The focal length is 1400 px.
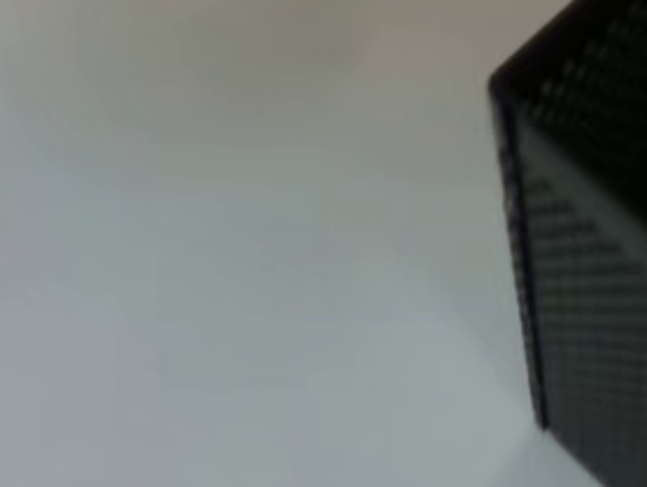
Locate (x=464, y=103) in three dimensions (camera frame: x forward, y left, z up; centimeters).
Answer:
(26.1, -2.6, 2.6)

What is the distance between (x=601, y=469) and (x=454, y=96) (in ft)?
0.26

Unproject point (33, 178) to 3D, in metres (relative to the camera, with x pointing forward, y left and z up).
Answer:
(0.270, 0.053, 0.012)

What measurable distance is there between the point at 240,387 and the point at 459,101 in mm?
67

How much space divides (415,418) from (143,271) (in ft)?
0.19

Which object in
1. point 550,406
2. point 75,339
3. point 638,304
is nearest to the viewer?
point 638,304

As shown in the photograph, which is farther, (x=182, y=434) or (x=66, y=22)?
(x=66, y=22)

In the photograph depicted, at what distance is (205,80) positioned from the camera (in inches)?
10.74

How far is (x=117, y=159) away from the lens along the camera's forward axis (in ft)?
0.88

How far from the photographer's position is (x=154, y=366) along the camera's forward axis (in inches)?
9.79

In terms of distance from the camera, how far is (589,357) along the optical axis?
0.18 m

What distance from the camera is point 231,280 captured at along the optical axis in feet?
0.83

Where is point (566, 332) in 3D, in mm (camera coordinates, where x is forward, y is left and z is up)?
(176, -31, -11)

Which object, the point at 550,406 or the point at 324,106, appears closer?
the point at 550,406

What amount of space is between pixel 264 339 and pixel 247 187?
0.03 m

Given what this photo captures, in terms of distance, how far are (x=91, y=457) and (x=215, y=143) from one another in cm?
6.3

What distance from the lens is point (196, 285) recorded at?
25.4 centimetres

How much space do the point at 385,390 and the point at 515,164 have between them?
0.10 meters

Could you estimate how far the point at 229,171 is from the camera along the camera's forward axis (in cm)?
26.3

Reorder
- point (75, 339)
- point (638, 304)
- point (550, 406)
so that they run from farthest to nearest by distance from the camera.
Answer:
point (75, 339) > point (550, 406) > point (638, 304)

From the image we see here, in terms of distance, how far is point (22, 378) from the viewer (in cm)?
25.2

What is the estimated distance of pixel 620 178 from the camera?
0.582 feet

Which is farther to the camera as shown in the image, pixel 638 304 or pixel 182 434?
pixel 182 434
